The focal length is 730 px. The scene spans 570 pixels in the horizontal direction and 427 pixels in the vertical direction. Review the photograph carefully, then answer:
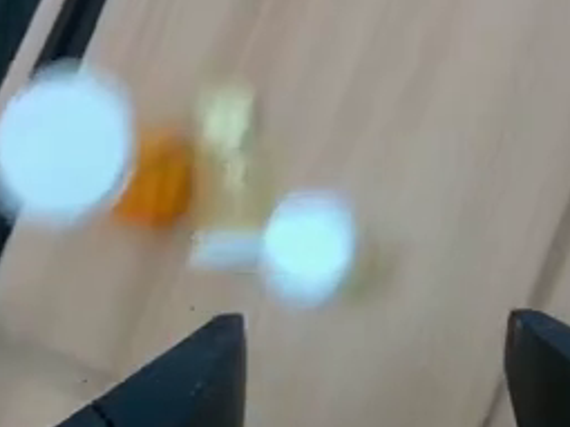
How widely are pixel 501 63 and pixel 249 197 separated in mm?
105

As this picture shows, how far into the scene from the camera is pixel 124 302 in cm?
28.2

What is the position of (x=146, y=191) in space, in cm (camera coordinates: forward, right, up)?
(26.6, -5.0, 0.8)

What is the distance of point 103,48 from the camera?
0.975ft

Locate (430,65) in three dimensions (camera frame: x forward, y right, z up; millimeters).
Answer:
(265, 54, 54)

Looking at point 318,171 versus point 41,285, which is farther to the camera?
point 41,285

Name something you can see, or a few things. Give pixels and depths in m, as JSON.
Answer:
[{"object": "orange bottle", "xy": [90, 164], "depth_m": 0.218}, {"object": "pale bottle", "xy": [285, 247], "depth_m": 0.204}]

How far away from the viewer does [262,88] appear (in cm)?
27.9

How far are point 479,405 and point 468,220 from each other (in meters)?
0.064

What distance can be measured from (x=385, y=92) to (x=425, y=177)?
35mm

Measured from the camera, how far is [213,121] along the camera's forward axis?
11.10 inches

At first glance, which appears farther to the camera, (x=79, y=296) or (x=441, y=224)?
(x=79, y=296)

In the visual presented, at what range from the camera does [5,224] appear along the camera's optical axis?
0.338 meters

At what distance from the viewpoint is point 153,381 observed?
81mm

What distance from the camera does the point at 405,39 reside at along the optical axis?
0.881ft

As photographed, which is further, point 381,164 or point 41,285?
point 41,285

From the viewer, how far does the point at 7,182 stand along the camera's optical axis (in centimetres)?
22.3

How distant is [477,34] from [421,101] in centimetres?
3.2
